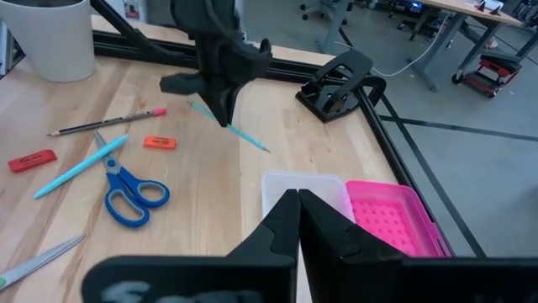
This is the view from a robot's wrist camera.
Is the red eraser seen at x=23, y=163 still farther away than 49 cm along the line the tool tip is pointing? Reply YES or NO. NO
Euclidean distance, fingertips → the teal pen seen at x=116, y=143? Distance is 39.9 cm.
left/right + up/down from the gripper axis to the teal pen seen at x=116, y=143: In the gripper's own frame, pointing the fingers straight at the teal pen seen at x=116, y=143 calls for a shift of 25.0 cm to the left and 7.8 cm down.
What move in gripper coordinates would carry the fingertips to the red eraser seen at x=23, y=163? Move 34.7 cm to the left, 8.6 cm down and 24.0 cm forward.
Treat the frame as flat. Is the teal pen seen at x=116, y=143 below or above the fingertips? The teal pen seen at x=116, y=143 appears above the fingertips in the frame.
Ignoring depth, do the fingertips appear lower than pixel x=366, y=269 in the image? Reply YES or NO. NO.
